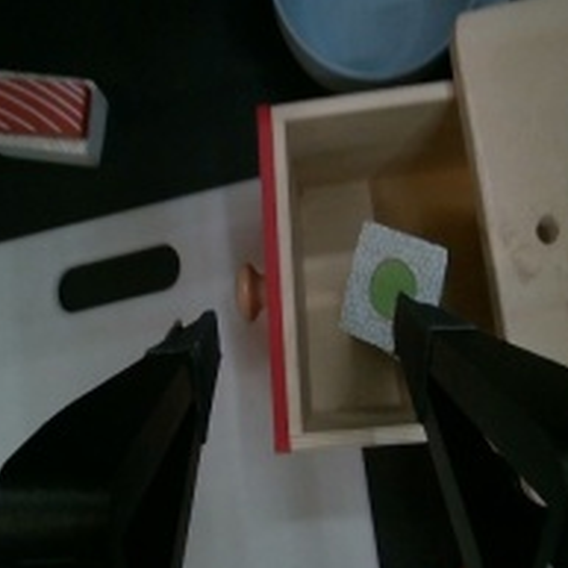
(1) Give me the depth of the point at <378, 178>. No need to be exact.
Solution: 0.31 metres
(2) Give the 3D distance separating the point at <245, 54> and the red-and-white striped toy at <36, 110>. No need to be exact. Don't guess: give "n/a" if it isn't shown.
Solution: 0.15 metres
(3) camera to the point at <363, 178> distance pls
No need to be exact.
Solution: 0.30 metres
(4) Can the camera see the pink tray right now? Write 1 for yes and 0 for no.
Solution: 0
